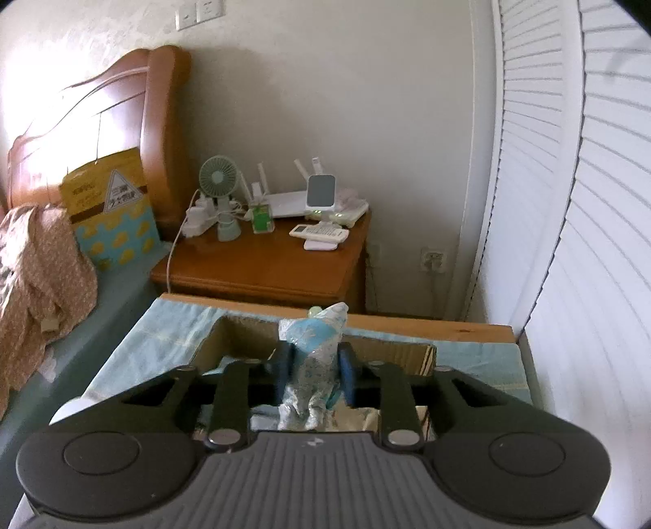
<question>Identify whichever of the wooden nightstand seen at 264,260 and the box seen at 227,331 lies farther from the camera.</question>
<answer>That would be the wooden nightstand.</answer>
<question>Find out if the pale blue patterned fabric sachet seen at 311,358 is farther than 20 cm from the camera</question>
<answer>No.</answer>
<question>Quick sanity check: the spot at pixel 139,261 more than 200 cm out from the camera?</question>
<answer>No.</answer>
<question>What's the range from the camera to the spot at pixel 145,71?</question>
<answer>I'd estimate 64.1 cm.</answer>
